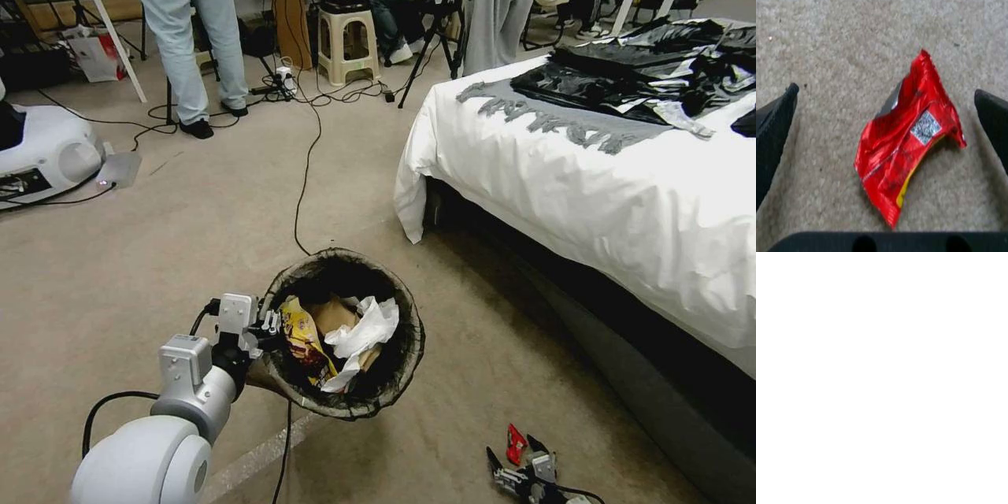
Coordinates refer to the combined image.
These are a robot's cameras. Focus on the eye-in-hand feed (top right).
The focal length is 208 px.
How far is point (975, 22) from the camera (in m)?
0.173
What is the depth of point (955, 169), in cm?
11.9
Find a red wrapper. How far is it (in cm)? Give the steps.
Position in the image: (904, 138)
Opposite edges: (864, 188), (946, 94)
Apparent size = √((946 − 864)² + (188 − 94)²) = 125 px
Real size ≈ 6.5 cm
Depth = focal length × real size ÷ apparent size = 208 × 6.5 ÷ 125 = 10.8 cm
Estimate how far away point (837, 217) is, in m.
0.107
